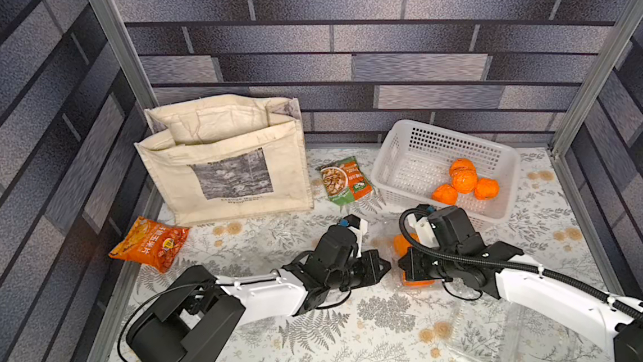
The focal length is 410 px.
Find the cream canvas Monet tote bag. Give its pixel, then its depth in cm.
(213, 158), 87.1 cm
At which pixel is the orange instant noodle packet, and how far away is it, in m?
(149, 242), 0.974 m
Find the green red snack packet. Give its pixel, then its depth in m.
(344, 181), 1.125 m
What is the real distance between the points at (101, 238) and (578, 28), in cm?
123.6
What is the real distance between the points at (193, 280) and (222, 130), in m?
0.56
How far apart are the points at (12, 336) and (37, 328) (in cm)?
5.6
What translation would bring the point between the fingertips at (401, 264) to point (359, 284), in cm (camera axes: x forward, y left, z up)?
-6.7, 9.2, -2.7
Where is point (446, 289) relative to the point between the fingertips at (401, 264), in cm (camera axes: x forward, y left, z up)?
-11.4, -6.9, -2.5
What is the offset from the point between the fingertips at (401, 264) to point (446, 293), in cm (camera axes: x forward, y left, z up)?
-11.9, -6.7, -3.1
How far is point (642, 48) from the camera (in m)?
0.93
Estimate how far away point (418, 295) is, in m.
0.94
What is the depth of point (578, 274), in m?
0.97
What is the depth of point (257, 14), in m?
0.96
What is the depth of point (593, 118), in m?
1.12
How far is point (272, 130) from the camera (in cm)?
88.2
